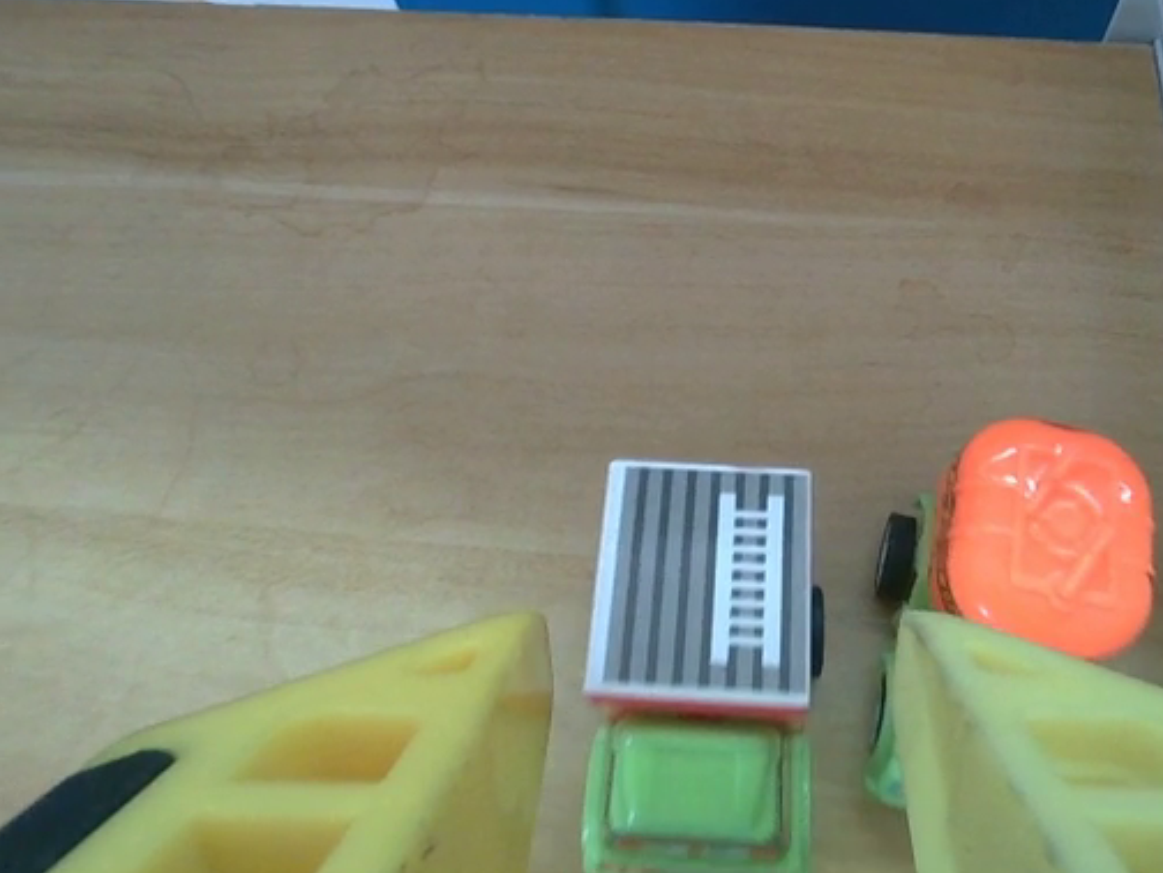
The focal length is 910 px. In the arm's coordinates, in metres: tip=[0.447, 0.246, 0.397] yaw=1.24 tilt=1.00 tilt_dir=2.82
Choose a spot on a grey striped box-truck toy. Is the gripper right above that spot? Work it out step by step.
Grey striped box-truck toy: at (702, 599)
Where the gripper would land: (725, 674)
Gap right in the image ~ -0.003 m
Gap up in the image ~ 0.009 m
Image right, in the arm's axes = (cos(yaw), sin(yaw)) = (cos(1.24), sin(1.24)) = (0.325, 0.946)
Image up, in the arm's axes = (-sin(yaw), cos(yaw)) = (-0.946, 0.325)
Move = gap right * image right + gap up * image up = -0.003 * (0.325, 0.946) + 0.009 * (-0.946, 0.325) = (-0.009, 0.000) m
Target = tip + move = (0.447, 0.246) + (-0.009, 0.000) = (0.438, 0.246) m
Distance to move = sqrt((-0.009)**2 + 0.000**2) = 0.009 m
Lined up (within 0.02 m)? 0.009 < 0.02, so yes
